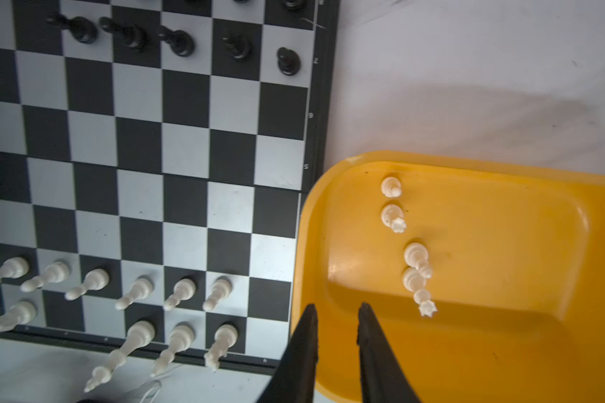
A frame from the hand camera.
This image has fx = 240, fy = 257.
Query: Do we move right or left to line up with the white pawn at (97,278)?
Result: Left.
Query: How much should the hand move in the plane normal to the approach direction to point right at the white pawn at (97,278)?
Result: 191 mm left, 67 mm down.
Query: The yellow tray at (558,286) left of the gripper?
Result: Nope.
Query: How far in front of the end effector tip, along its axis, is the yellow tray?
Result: Approx. 85 mm.
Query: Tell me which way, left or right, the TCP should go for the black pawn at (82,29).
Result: Left.
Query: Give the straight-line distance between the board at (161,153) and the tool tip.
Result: Approx. 173 mm.
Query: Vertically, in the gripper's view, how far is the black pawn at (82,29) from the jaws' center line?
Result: 100 mm up.
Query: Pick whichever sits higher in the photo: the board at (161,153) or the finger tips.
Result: The board at (161,153).
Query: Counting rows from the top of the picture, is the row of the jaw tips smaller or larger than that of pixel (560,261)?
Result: Larger.
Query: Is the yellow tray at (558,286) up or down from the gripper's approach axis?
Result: Down.
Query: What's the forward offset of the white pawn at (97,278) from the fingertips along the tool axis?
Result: Approx. 81 mm.
